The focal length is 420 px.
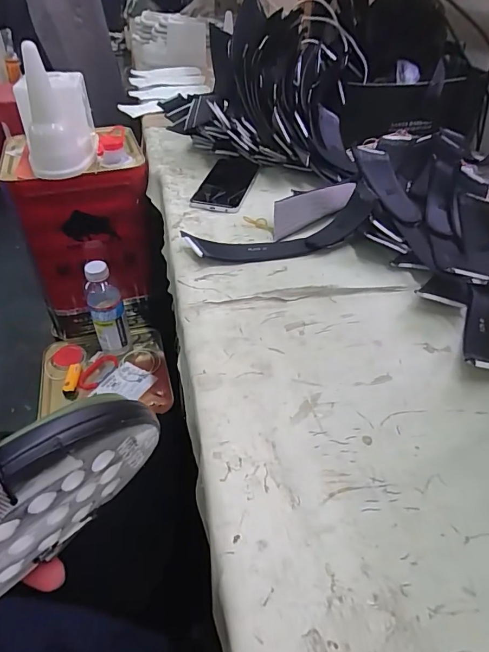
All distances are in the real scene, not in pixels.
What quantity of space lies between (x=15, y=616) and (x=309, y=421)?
26.3cm

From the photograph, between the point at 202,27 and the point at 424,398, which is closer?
the point at 424,398

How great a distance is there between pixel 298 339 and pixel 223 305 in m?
0.089

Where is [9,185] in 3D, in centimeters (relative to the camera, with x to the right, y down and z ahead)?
(-38.2, -22.9, 67.5)

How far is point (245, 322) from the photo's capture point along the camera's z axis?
0.426 metres

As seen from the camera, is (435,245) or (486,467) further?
(435,245)

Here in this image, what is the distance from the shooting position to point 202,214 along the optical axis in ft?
1.959

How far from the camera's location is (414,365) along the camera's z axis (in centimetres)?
39.0

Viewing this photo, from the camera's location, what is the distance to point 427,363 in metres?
0.393

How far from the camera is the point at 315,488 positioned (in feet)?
0.983

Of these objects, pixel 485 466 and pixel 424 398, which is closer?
pixel 485 466

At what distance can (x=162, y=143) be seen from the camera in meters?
0.794

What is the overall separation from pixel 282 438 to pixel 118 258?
590 millimetres

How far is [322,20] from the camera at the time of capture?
29.56 inches

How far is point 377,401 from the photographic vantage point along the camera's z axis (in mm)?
358

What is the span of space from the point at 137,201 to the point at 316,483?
0.598 m

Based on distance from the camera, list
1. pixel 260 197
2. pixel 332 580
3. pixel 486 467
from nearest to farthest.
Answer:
pixel 332 580 → pixel 486 467 → pixel 260 197

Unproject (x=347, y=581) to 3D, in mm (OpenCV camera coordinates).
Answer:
(62, 155, 256)

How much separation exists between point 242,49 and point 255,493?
2.379ft

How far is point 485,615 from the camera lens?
24.6cm

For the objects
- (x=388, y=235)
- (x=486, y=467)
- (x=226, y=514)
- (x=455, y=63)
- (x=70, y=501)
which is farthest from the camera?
(x=455, y=63)

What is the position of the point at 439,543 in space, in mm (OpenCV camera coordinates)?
(127, 142, 275)

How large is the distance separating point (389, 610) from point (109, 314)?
671 mm
